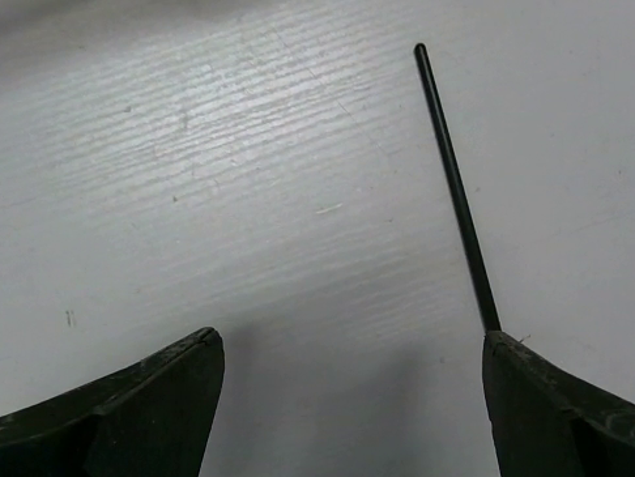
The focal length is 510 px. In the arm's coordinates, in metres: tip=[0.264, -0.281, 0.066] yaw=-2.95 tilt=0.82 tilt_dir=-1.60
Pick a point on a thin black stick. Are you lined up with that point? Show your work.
Thin black stick: at (488, 309)
Spot straight below the gripper: (325, 314)
Error right in the image ≈ 0.067 m
Error up in the image ≈ 0.000 m
Image right, in the arm's axes = (cos(yaw), sin(yaw)) = (cos(-2.95), sin(-2.95)) = (-0.982, -0.190)
Image up, in the arm's axes = (-sin(yaw), cos(yaw)) = (0.190, -0.982)
Move = error right * image right + error up * image up = 0.067 * (-0.982, -0.190) + 0.000 * (0.190, -0.982) = (-0.066, -0.013) m
Target = tip + move = (0.264, -0.281) + (-0.066, -0.013) = (0.198, -0.294) m
Length of the move = sqrt((-0.066)^2 + (-0.013)^2) = 0.067 m
Lined up (within 0.02 m)? 0.067 >= 0.02, so no
